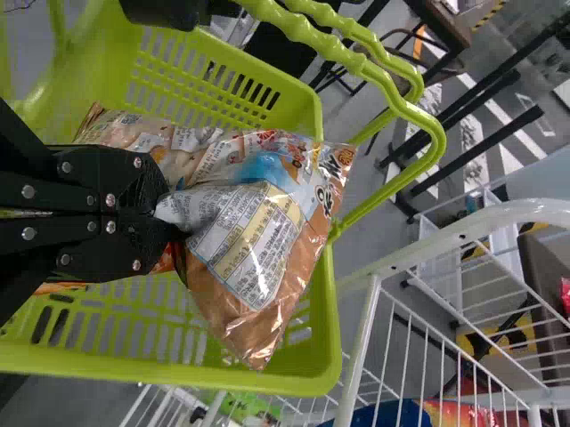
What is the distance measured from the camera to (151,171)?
0.521 ft

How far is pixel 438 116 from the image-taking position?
2027mm

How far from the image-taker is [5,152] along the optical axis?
0.099 meters

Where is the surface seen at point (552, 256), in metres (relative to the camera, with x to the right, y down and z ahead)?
(0.908, 0.156, 1.197)

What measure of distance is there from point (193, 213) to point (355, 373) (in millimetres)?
198

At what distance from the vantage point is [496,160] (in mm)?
3840

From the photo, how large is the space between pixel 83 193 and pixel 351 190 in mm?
1971

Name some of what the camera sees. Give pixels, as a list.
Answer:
- green basket (178, 375)

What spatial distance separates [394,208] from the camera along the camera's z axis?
218.1 centimetres

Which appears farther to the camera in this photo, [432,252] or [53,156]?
[432,252]

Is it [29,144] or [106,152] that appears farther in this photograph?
[106,152]

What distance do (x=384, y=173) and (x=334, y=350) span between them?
2.194 m

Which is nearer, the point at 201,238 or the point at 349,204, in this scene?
the point at 201,238

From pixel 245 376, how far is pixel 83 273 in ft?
0.434

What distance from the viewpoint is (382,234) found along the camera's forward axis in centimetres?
196.8

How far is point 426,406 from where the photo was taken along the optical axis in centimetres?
36.1

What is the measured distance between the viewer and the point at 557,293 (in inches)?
41.61

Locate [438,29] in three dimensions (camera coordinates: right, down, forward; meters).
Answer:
(0.504, -0.614, 1.171)
